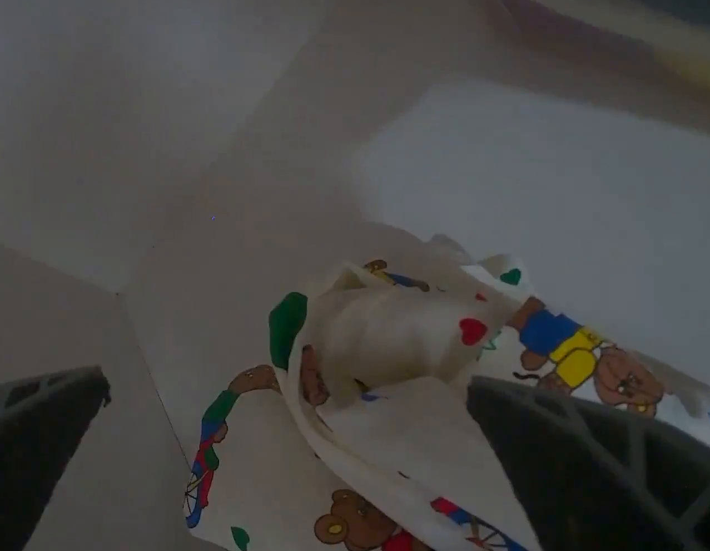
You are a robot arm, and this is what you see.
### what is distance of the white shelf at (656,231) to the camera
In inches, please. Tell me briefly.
Maybe 9.9 inches.

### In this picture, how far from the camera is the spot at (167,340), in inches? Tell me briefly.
Looks like 17.2 inches.

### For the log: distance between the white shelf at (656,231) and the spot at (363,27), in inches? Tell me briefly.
Close to 11.6 inches.

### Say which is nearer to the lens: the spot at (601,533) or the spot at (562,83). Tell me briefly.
The spot at (601,533) sits closer.

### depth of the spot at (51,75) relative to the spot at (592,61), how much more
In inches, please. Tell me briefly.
by 2.7 inches

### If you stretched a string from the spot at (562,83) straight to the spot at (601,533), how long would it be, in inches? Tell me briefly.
They're about 11.2 inches apart.

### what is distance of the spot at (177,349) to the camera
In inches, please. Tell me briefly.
The depth is 16.7 inches.

